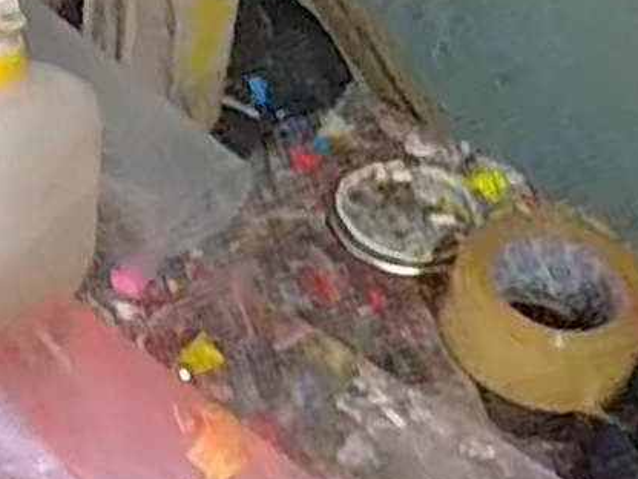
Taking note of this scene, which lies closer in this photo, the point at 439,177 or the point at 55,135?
the point at 55,135

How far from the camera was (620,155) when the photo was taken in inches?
46.44

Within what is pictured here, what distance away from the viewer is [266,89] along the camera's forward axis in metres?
0.882

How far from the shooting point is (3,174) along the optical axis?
57.7 centimetres

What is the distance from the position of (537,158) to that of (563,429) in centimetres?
58.3

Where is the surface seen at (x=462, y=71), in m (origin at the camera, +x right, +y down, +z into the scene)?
(0.150, -0.180, 1.226)

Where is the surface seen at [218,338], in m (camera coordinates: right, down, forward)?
(-0.063, 0.061, 0.697)

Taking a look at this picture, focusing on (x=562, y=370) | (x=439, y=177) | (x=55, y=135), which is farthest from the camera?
(x=439, y=177)

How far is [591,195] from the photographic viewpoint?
1215mm

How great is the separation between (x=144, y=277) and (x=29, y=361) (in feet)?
0.357

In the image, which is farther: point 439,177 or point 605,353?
point 439,177

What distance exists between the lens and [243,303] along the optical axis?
2.358ft

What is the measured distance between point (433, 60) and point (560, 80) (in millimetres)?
141

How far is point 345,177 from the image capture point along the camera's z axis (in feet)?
2.682

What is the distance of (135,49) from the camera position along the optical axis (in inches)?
29.36

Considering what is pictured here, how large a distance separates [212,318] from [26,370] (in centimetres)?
12.3

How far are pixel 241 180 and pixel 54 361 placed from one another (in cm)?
19.4

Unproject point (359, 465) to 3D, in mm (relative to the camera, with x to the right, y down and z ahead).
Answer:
(21, 126, 651)

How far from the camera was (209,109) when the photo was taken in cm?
80.5

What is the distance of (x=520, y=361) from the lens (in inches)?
27.26

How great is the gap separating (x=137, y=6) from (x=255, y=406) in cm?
27.1

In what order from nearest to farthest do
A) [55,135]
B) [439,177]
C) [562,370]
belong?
[55,135], [562,370], [439,177]

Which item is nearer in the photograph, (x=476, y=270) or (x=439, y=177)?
(x=476, y=270)
